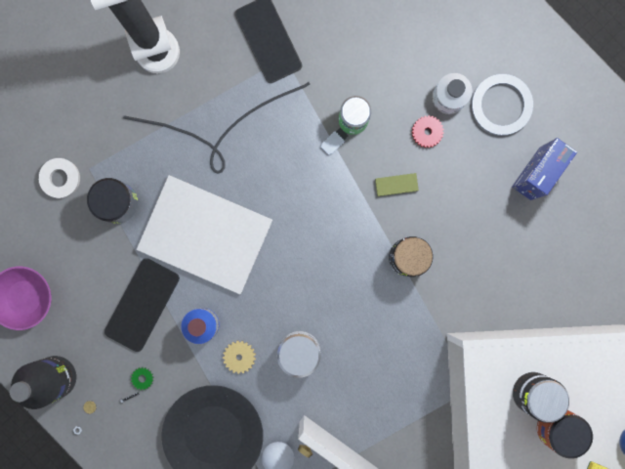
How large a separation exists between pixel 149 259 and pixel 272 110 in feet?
1.12

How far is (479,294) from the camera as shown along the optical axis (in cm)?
245.9

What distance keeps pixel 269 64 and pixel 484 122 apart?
394mm

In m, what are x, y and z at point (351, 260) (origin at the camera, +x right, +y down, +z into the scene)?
(0.068, 0.046, 2.459)

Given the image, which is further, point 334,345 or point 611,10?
point 611,10

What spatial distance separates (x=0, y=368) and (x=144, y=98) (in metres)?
0.54

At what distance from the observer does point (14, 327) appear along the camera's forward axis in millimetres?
2416

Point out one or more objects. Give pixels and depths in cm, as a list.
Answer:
- gear (147, 378): 244.7 cm

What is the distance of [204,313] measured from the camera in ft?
7.76

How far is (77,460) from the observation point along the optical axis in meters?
2.45

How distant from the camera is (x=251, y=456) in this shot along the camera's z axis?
7.979 ft

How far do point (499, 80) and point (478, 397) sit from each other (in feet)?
1.93

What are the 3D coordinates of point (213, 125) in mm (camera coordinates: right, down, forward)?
(-176, -193, 2465)

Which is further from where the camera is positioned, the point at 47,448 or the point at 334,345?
the point at 47,448

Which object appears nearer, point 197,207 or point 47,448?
point 197,207

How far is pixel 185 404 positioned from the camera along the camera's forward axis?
2.44 metres

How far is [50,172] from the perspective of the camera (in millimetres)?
2445

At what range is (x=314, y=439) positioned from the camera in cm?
221.0
